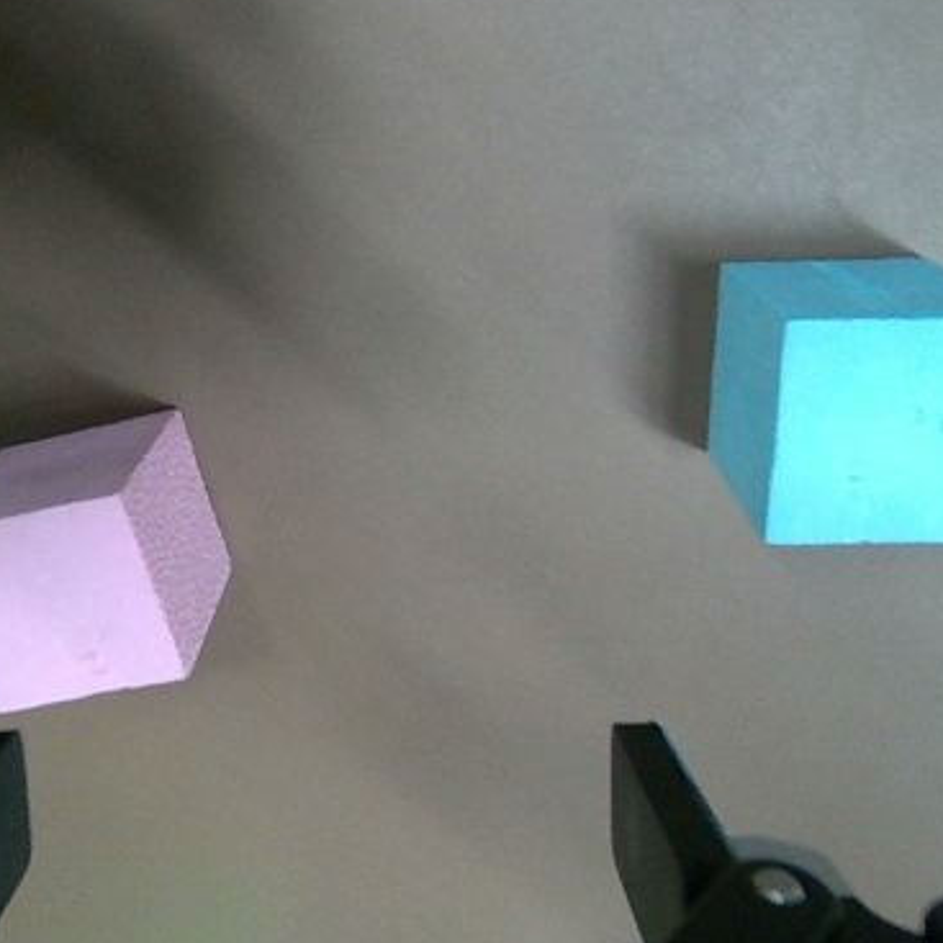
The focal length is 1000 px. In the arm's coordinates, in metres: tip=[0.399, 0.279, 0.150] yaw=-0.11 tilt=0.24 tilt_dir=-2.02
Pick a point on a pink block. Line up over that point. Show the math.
Pink block: at (75, 566)
Spot straight below the gripper: (384, 407)
Gap right in the image ≈ -0.077 m
Gap up in the image ≈ -0.023 m
Image right, in the arm's axes = (cos(yaw), sin(yaw)) = (cos(-0.11), sin(-0.11)) = (0.994, -0.110)
Image up, in the arm's axes = (-sin(yaw), cos(yaw)) = (0.110, 0.994)
Move = gap right × image right + gap up × image up = -0.077 × (0.994, -0.110) + (-0.023) × (0.110, 0.994) = (-0.079, -0.014) m
New position = tip + move = (0.399, 0.279) + (-0.079, -0.014) = (0.320, 0.265) m
Distance to move = √((-0.079)² + (-0.014)²) = 0.080 m
Lined up before the move (within 0.02 m)? 0.080 ≥ 0.02, so no
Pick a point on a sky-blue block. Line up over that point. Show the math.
Sky-blue block: at (869, 378)
Spot straight below the gripper: (384, 407)
Gap right in the image ≈ 0.120 m
Gap up in the image ≈ 0.030 m
Image right, in the arm's axes = (cos(yaw), sin(yaw)) = (cos(-0.11), sin(-0.11)) = (0.994, -0.110)
Image up, in the arm's axes = (-sin(yaw), cos(yaw)) = (0.110, 0.994)
Move = gap right × image right + gap up × image up = 0.120 × (0.994, -0.110) + 0.030 × (0.110, 0.994) = (0.123, 0.017) m
New position = tip + move = (0.399, 0.279) + (0.123, 0.017) = (0.522, 0.296) m
Distance to move = √(0.123² + 0.017²) = 0.124 m
Lined up before the move (within 0.02 m)? 0.124 ≥ 0.02, so no
